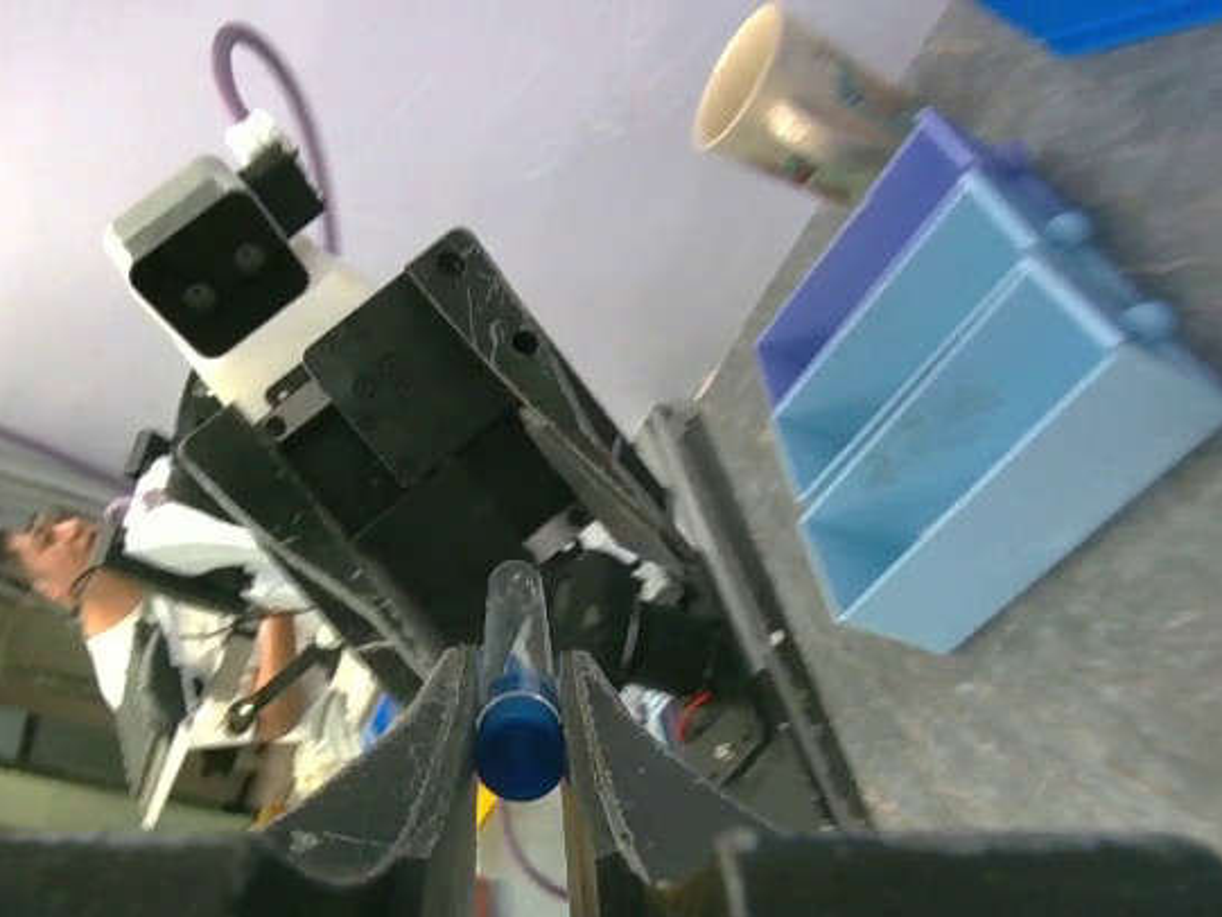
<question>Can you tell me whether the light blue bin at (1040, 484) or the blue-capped tube is closer to the camera?</question>
<answer>The blue-capped tube</answer>
<question>Edge to edge, how wide is the light blue bin at (1040, 484)? No need to be exact. Write numbers in words.</question>
<answer>Four inches</answer>
